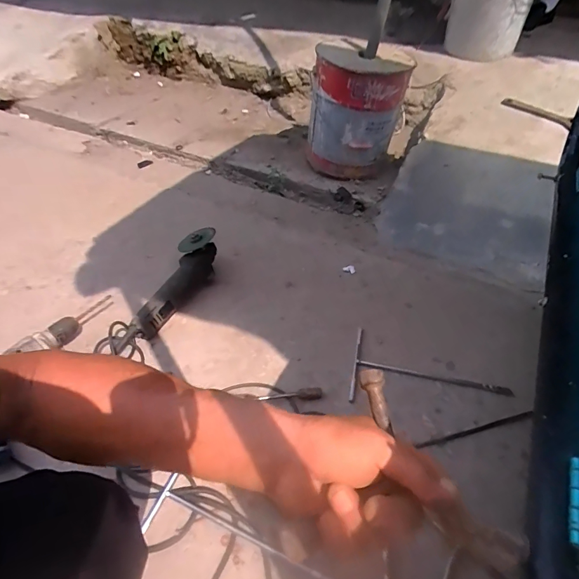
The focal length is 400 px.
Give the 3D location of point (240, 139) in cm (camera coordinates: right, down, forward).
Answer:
(-20.0, -60.7, 162.8)

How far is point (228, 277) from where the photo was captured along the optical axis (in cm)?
96.2

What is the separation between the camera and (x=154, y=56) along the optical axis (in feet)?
6.720

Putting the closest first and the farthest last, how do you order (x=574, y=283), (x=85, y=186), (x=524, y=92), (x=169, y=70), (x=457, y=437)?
(x=574, y=283) → (x=457, y=437) → (x=85, y=186) → (x=524, y=92) → (x=169, y=70)

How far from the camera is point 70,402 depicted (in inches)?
12.50

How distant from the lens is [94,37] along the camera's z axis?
2183 millimetres

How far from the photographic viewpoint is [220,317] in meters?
0.912

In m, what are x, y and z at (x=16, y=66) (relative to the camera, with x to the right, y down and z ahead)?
(-1.336, -1.093, 1.964)

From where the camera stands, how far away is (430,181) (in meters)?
1.203

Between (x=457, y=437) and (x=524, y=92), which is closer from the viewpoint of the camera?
(x=457, y=437)

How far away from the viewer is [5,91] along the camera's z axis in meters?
1.894

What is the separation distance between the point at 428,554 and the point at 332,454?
0.401 m

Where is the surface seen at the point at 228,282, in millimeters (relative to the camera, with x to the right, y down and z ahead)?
(-145, -17, 956)

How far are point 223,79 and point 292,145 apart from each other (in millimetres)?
717

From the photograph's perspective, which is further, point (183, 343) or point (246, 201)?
point (246, 201)

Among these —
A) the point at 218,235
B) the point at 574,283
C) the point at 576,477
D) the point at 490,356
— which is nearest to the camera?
the point at 576,477

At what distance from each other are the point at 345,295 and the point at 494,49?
1272 mm

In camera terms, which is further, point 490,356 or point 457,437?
point 490,356

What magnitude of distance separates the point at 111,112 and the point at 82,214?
29.33 inches

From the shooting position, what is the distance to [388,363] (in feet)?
2.688

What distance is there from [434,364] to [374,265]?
336 millimetres

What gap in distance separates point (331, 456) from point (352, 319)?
63.8 cm

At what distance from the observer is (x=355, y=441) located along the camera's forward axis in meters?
0.276
